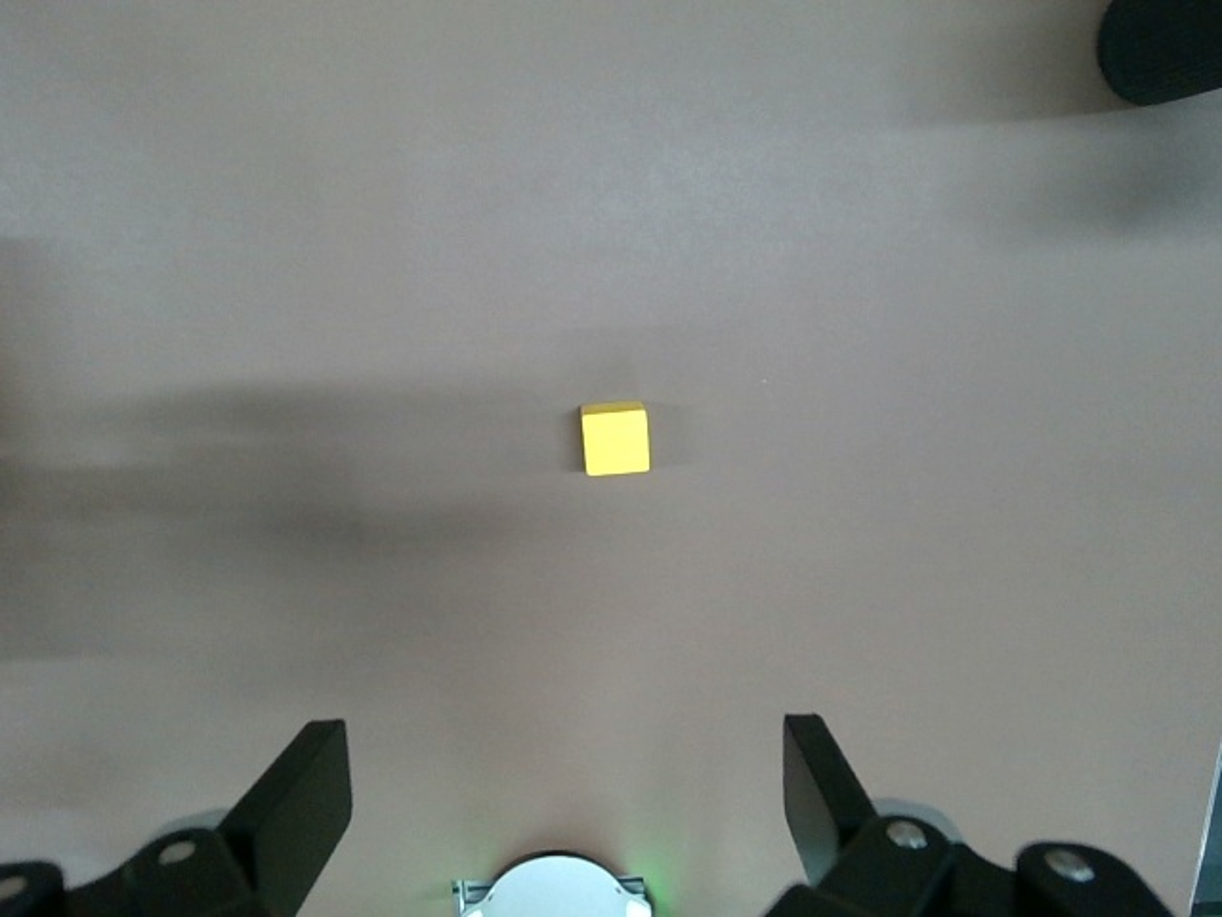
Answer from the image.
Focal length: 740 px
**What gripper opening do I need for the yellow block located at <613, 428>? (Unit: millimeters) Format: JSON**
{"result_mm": 50}

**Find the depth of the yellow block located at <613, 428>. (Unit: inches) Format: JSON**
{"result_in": 22}

